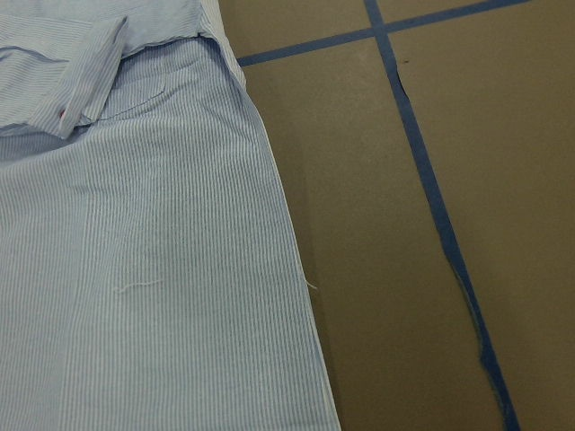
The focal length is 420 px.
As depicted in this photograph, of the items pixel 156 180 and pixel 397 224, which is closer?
pixel 397 224

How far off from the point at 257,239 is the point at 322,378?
0.313 feet

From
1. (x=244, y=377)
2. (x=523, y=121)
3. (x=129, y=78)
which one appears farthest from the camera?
(x=129, y=78)

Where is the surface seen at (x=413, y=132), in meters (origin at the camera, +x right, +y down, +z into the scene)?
(0.089, -0.058, 0.295)

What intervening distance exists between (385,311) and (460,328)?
0.043 metres

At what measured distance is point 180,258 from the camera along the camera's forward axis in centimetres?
28.0

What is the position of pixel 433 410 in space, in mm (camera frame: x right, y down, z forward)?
(79, 107, 227)

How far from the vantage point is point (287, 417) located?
0.234 meters

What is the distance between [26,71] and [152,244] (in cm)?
22.2

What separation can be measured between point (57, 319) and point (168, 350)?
8.2 cm

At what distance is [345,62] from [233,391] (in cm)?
25.1

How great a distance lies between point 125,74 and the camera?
1.162ft

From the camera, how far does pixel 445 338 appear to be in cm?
24.0

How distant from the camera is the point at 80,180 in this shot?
31.3 cm

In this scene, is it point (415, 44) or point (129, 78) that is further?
point (129, 78)

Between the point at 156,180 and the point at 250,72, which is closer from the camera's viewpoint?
the point at 156,180

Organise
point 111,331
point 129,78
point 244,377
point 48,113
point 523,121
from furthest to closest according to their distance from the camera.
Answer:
point 129,78, point 48,113, point 523,121, point 111,331, point 244,377

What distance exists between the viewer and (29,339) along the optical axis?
272 mm

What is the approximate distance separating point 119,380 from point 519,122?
31.2 cm

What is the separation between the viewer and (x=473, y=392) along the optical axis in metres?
0.227

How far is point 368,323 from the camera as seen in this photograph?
24.9 cm

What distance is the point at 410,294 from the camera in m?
0.252

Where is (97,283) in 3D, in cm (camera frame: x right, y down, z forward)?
(-12.9, 4.7, 27.9)
